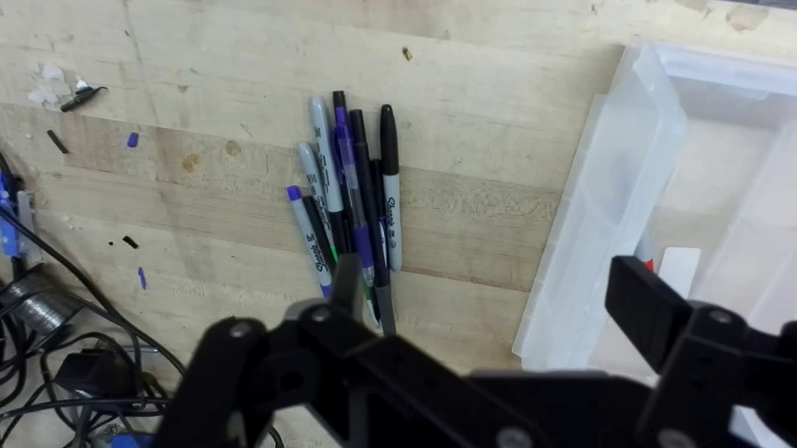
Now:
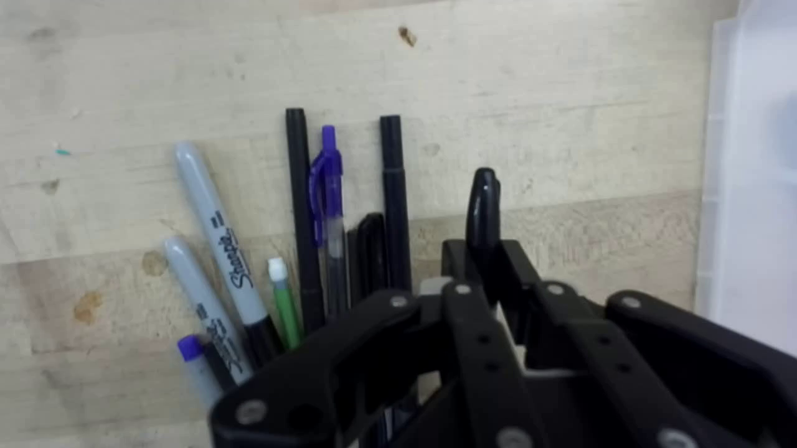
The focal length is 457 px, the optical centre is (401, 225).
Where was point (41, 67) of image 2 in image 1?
[190, 18]
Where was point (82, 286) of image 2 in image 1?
[190, 150]
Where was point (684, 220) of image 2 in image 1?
[548, 206]
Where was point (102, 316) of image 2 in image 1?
[197, 169]
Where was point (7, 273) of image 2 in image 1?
[149, 131]
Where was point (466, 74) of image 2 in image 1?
[436, 85]
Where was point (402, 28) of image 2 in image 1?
[404, 48]
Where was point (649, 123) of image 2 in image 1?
[541, 144]
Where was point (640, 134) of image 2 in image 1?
[534, 149]
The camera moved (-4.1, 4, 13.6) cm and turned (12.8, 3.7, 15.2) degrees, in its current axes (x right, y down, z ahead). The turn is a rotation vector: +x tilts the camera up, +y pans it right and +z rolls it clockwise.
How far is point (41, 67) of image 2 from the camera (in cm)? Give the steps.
Same point in image 1: (190, 18)
Lens distortion: small
Without the rotation = (190, 18) rotated by (-12.8, -3.7, -15.2) degrees = (134, 188)
Shift in y = 188 − 67 = 121 px
Pixels from centre = 188 − 225 = -37 px
Depth = (focal length × move down − pixels from centre × move ahead) ÷ shift = (457 × 4 − (-37) × 13.6) ÷ 121 = (1828 − (-503.2)) ÷ 121 = 2331.2 ÷ 121 = 19.3 cm
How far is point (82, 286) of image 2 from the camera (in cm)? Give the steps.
Same point in image 1: (190, 150)
Lens distortion: small
Without the rotation = (190, 150) rotated by (-12.8, -3.7, -15.2) degrees = (154, 315)
Shift in x = 154 − 82 = 72 px
Pixels from centre = 154 − 401 = -247 px
Depth = (focal length × move right − pixels from centre × move ahead) ÷ shift = (457 × (-4.1) − (-247) × 13.6) ÷ 72 = (-1873.7 − (-3359.2)) ÷ 72 = 1485.5 ÷ 72 = 20.6 cm
